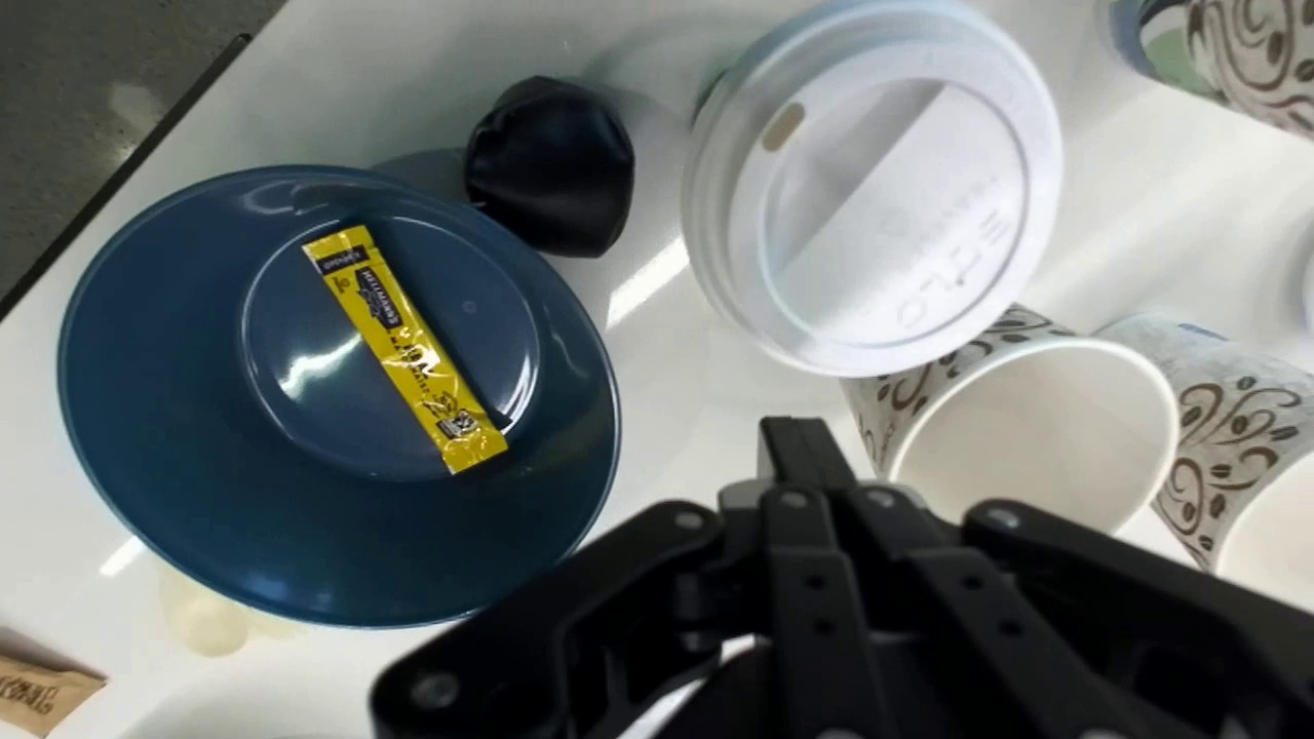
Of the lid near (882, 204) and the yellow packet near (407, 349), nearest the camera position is the lid.
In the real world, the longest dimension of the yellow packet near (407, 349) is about 11 cm.
